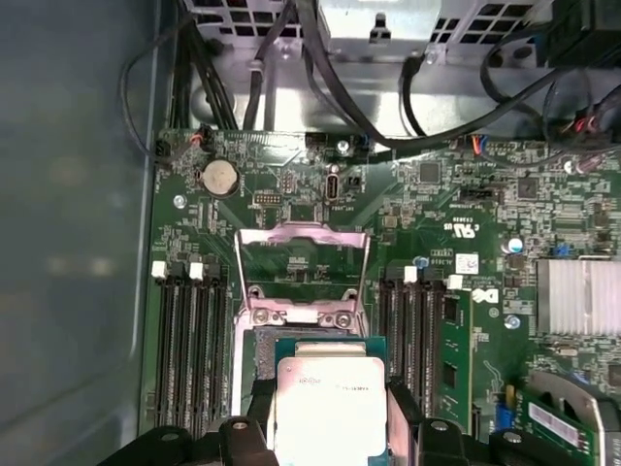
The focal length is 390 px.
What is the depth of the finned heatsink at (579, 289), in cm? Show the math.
True size: about 4.0 cm
Endpoints: (579, 260), (579, 334)
Size in pixels = 334 - 260 = 74 px
Depth = focal length * true size / size in pixels = 390 * 4.0 / 74 = 21.1 cm
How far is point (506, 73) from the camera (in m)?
0.246
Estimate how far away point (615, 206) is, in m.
0.224
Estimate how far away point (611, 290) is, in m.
0.207
